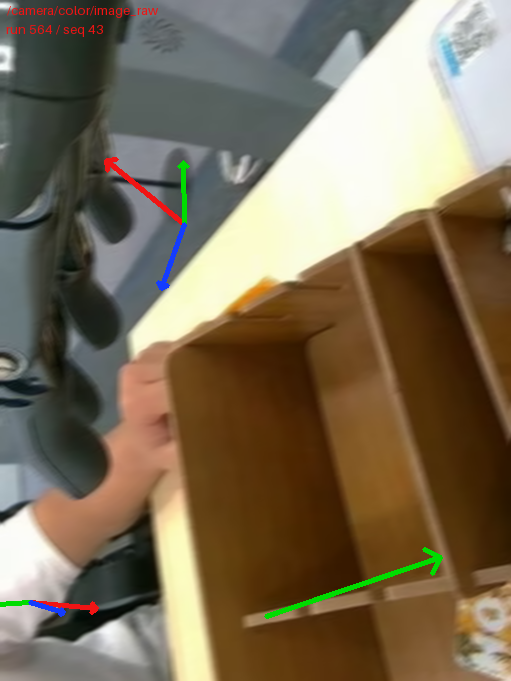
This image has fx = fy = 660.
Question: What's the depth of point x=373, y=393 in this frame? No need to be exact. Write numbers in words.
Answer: Two hundred forty-five millimetres

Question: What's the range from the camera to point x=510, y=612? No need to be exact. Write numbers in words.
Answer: Two hundred ten millimetres

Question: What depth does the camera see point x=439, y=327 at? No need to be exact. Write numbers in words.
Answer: Two hundred seven millimetres

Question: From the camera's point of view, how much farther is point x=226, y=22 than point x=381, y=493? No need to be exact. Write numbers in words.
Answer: One thousand eight hundred eighty-three millimetres

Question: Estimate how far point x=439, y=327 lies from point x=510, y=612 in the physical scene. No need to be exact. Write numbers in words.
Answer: Eighty-nine millimetres

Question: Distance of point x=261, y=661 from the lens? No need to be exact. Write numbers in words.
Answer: Two hundred fifteen millimetres

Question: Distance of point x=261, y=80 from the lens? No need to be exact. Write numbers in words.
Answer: One thousand three hundred twenty-eight millimetres

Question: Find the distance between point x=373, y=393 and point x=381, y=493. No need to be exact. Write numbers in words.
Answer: Thirty-five millimetres

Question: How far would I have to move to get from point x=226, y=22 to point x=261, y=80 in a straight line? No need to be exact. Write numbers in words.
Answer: Nine hundred fifty-nine millimetres

